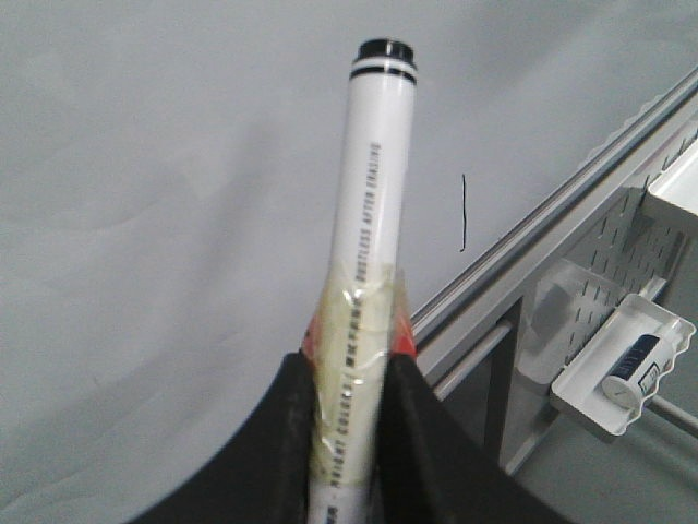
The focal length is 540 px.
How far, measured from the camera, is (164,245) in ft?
0.494

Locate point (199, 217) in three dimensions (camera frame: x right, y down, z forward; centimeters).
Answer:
(-4.3, -0.6, 15.5)

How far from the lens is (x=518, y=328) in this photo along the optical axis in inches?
16.19

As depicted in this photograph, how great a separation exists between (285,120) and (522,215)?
0.211 m

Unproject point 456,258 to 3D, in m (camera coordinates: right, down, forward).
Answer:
(0.057, 0.010, 0.289)

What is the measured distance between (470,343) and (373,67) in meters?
0.276

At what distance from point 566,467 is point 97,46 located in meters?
1.148

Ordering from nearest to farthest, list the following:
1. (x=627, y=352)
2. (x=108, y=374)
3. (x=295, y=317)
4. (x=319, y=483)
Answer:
(x=319, y=483), (x=108, y=374), (x=295, y=317), (x=627, y=352)

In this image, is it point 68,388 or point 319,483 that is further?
point 68,388

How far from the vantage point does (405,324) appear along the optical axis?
0.366 ft

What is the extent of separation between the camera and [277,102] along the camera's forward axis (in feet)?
0.512

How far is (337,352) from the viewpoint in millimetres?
101

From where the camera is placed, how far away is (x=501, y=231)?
31.7 centimetres

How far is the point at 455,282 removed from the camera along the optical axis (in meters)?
0.302

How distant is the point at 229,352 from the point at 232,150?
0.076 m

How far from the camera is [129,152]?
0.432 ft

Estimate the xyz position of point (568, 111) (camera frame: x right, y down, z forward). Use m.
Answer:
(0.123, -0.072, 0.304)

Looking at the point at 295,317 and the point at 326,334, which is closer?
the point at 326,334

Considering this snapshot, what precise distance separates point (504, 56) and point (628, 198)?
0.344 metres

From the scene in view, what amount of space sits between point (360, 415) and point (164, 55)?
93 mm

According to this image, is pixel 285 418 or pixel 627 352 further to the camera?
pixel 627 352

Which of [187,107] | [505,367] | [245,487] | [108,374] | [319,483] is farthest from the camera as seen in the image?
[505,367]

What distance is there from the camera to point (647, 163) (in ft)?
1.590
